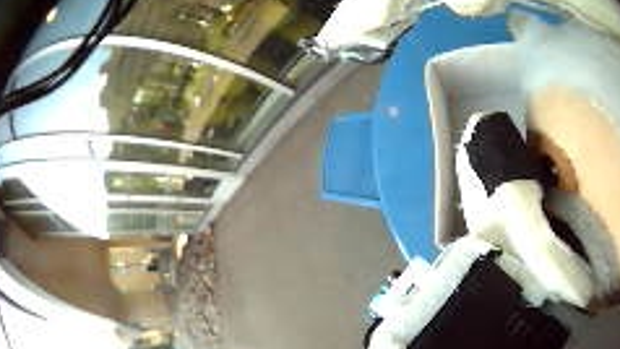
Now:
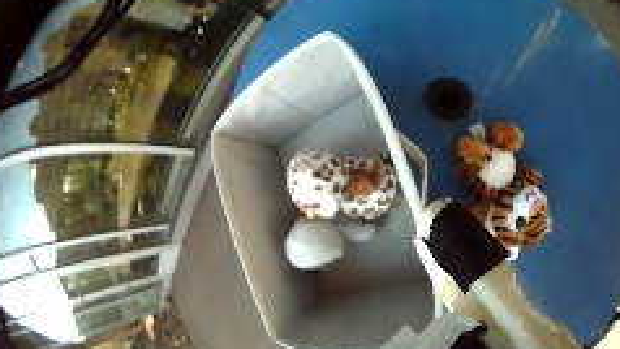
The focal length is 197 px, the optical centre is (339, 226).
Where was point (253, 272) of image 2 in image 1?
[441, 178]
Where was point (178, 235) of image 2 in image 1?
[247, 167]
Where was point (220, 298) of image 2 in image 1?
[267, 236]
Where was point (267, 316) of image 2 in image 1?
[440, 220]
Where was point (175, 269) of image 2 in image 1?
[230, 199]
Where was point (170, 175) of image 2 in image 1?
[261, 107]
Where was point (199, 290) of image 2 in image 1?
[248, 224]
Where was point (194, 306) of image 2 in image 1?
[236, 237]
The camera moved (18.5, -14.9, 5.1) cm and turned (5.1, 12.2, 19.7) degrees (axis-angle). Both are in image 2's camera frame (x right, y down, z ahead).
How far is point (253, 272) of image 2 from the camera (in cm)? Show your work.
Match in image 1: (441, 178)
Lens distortion: too large to triangulate
Depth by eye ≈ 25.8 cm
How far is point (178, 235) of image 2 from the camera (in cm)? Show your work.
Match in image 1: (247, 167)
Lens distortion: too large to triangulate
Depth by eye ≈ 204.3 cm
